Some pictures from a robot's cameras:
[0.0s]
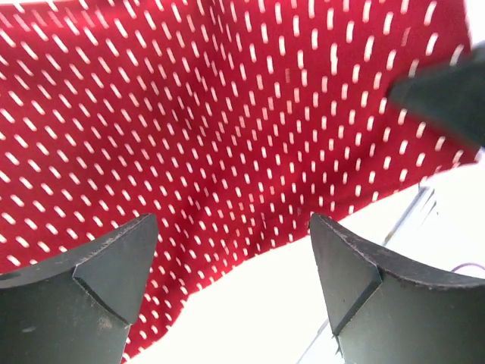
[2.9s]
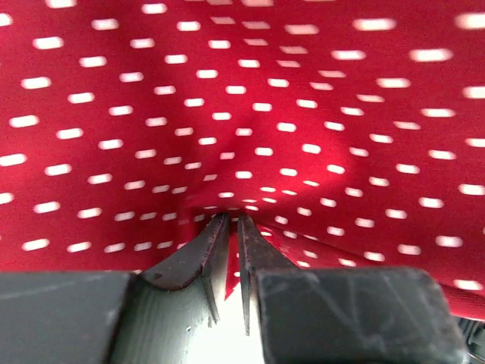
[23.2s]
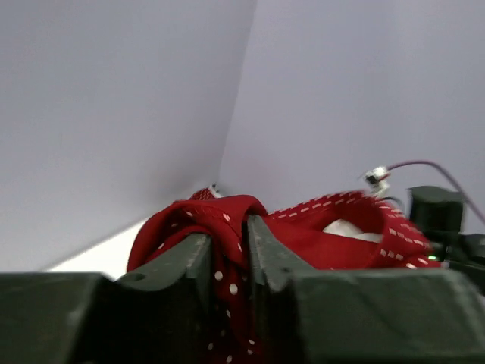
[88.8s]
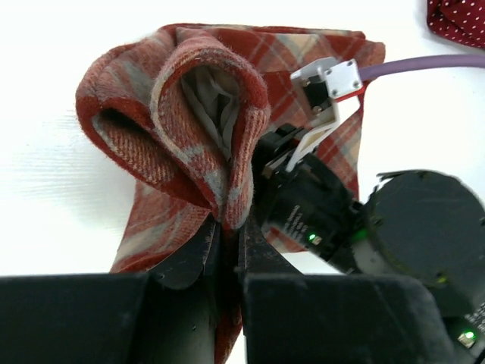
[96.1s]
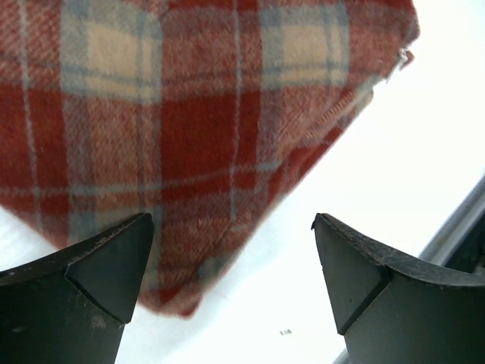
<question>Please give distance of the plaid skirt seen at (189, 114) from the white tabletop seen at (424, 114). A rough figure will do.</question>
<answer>254 millimeters</answer>
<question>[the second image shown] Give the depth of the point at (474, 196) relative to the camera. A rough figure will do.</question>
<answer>94 millimeters</answer>
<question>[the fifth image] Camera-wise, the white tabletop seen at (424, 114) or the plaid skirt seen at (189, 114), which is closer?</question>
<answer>the plaid skirt</answer>
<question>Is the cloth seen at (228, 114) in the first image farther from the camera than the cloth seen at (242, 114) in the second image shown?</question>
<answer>yes</answer>
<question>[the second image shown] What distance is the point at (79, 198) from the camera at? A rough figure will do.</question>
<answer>113 millimeters</answer>
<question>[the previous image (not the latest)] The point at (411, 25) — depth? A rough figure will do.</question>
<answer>396 millimeters</answer>
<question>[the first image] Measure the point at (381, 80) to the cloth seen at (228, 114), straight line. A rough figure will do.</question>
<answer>112 millimeters</answer>
